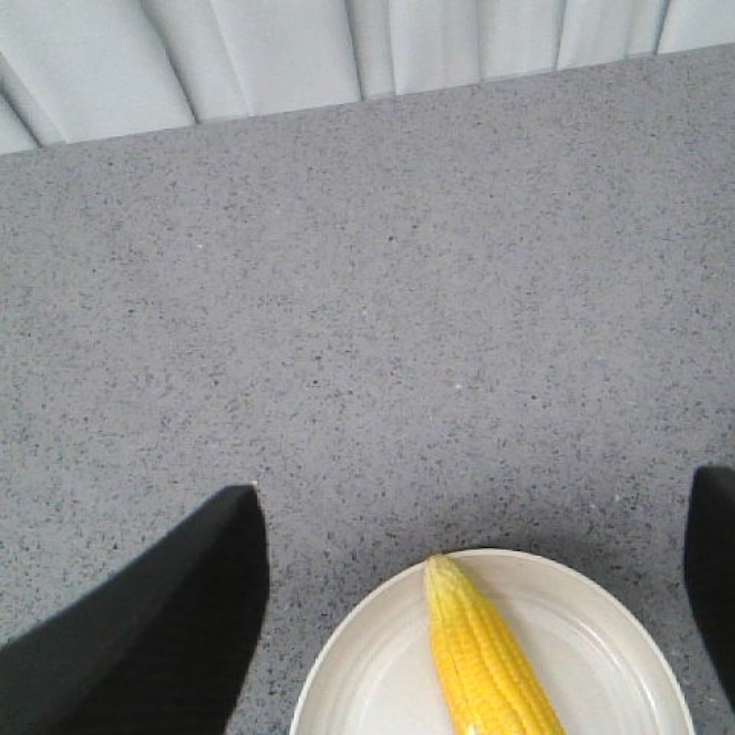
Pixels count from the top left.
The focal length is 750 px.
In image terms, to be aligned with the gripper, the white plate at pixel [607, 677] must travel to the left.
If the robot picked up the white plate at pixel [607, 677], it would carry it to the corn by moving it to the left in the frame.
